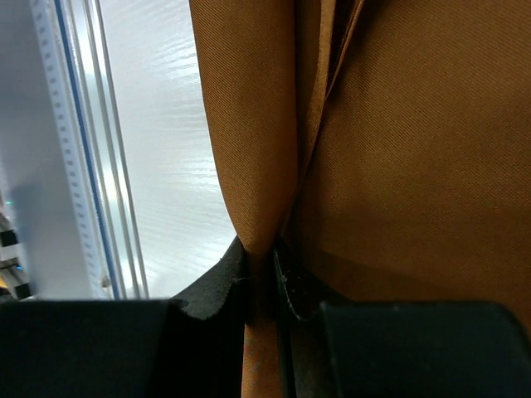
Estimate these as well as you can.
[INFO] distance from fingertips to the cloth located at [369, 120]: 7.3 cm
